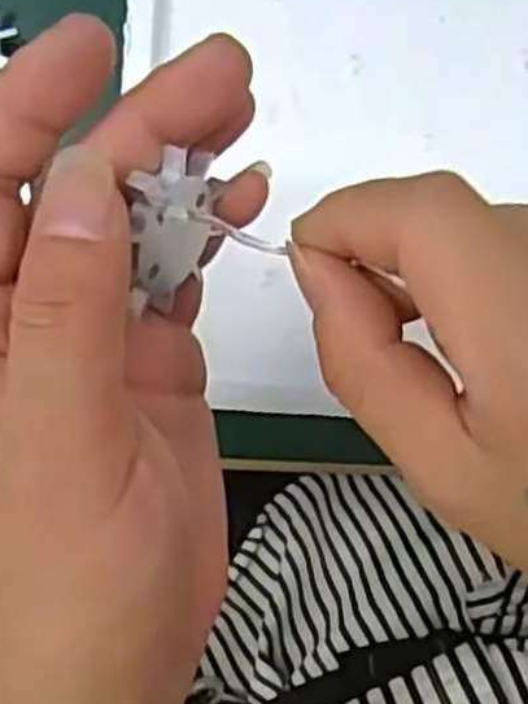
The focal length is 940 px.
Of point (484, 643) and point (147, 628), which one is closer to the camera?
point (147, 628)

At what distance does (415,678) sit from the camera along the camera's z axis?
362 millimetres

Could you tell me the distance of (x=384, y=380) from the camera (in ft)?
0.644

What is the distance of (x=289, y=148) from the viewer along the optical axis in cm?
34.0

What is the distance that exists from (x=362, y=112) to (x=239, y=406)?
0.389 ft

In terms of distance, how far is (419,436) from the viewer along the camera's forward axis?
0.195 m

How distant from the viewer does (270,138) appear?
34.0cm

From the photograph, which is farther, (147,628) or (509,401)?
(147,628)

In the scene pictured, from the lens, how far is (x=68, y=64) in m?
0.201

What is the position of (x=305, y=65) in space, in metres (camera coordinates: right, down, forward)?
(0.015, -0.103, 0.339)

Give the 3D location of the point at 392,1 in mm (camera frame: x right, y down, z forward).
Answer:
(47, -127, 338)

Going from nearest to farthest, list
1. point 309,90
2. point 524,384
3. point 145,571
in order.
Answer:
point 524,384, point 145,571, point 309,90

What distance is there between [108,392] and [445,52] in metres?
0.209

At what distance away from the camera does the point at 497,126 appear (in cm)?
33.5

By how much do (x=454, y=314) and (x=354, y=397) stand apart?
36 millimetres

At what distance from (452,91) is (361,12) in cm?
4.3

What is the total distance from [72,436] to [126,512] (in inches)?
0.73

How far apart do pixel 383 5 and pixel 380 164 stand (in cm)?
5.7

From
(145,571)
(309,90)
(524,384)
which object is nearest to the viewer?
(524,384)

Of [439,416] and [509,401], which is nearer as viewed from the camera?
[509,401]

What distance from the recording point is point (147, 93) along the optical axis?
0.204 metres

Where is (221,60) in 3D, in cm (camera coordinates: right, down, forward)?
(-0.9, -6.3, 20.4)

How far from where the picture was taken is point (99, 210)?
195 mm
